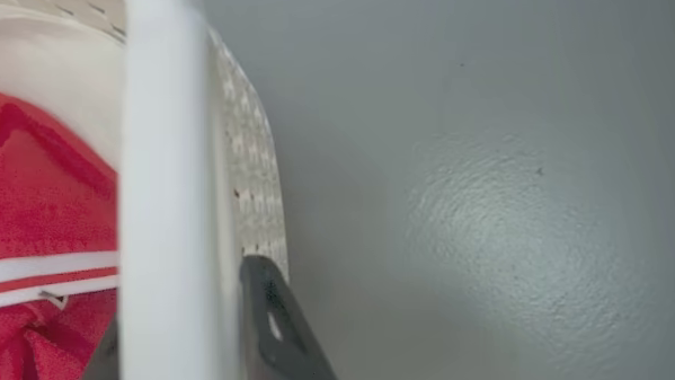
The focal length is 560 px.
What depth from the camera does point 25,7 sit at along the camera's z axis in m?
0.166

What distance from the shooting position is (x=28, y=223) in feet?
0.471

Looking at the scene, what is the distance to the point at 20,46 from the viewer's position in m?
0.168

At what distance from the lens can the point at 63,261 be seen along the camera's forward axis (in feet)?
0.471

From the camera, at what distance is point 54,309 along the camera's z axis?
148 millimetres

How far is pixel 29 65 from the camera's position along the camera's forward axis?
0.168m
